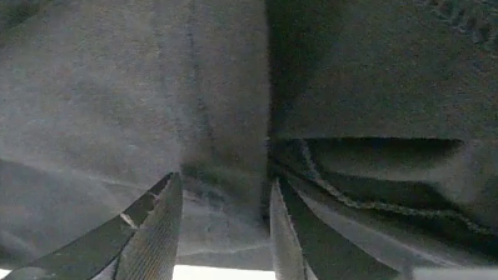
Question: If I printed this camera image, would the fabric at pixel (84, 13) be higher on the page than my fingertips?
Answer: Yes.

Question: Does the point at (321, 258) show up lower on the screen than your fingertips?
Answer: Yes.

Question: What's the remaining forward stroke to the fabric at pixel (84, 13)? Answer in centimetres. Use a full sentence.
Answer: Along where the gripper points, the separation between its tips and the fabric at pixel (84, 13) is 1.1 cm.

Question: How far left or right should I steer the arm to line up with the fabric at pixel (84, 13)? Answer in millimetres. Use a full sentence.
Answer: In the left-right direction, the fabric at pixel (84, 13) is displaced from the claw by 31 mm to the left.

